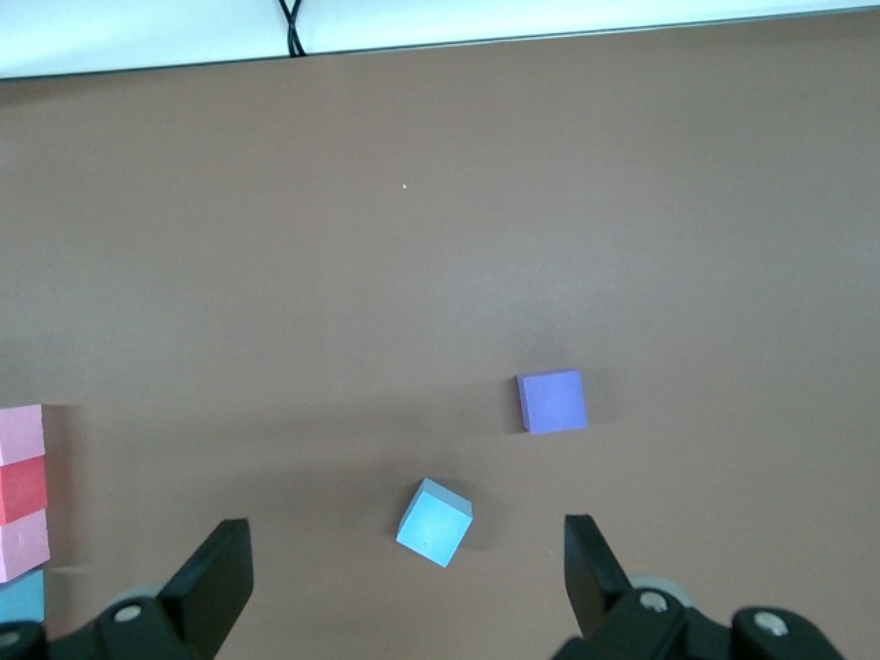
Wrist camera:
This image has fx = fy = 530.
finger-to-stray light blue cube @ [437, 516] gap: 0.408 m
